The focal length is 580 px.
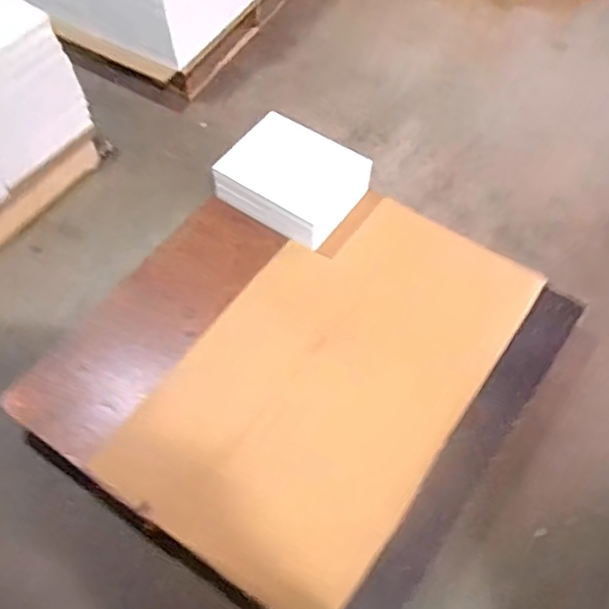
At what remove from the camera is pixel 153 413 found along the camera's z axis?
1.494m

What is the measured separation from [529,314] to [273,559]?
3.146ft

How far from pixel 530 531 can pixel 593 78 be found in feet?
5.331

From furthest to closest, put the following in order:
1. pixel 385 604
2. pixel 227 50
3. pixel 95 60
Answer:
pixel 227 50 → pixel 95 60 → pixel 385 604

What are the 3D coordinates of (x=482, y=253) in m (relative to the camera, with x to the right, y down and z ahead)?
(0.529, -0.143, 1.765)

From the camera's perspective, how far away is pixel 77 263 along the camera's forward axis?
6.711 ft

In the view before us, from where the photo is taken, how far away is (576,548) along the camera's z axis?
1.376 metres

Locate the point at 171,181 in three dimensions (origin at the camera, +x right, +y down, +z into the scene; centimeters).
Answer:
(-47.4, -42.6, 214.6)

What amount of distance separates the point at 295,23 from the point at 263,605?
2.048 metres

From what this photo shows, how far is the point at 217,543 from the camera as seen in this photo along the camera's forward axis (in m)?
1.348

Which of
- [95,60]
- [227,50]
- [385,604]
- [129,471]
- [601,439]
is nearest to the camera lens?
[385,604]

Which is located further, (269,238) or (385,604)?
(269,238)

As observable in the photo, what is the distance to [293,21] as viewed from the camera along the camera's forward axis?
2.349m

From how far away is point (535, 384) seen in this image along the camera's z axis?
60.87 inches

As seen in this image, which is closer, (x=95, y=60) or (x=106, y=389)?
(x=106, y=389)

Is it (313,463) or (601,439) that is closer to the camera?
(313,463)

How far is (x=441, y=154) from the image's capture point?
2058 millimetres

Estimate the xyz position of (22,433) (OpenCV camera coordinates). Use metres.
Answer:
(-0.727, 0.334, 1.441)

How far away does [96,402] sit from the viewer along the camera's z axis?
4.931ft

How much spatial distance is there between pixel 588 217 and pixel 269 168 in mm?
1055

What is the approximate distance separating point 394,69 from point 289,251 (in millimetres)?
926

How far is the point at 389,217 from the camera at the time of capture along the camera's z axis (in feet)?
5.967

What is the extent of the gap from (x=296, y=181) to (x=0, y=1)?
91.8 cm
